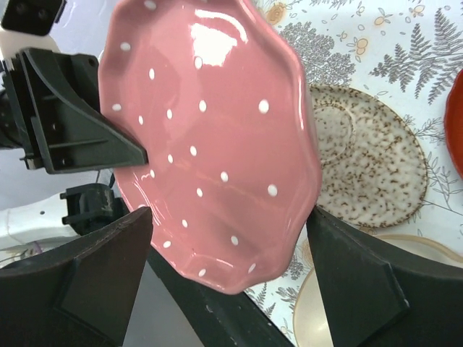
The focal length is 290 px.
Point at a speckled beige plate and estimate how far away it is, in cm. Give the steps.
Position in the image: (375, 176)
Endpoints: (366, 94), (374, 227)
Apparent size = √((374 − 366)² + (227 − 94)²) = 133 px
True size ≈ 12.4 cm
Distance from the camera = focal length × true size ÷ apparent size = 290 × 12.4 ÷ 133 = 27.0 cm
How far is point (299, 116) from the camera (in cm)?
11.6
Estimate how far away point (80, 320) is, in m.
0.079
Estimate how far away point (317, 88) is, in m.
0.304
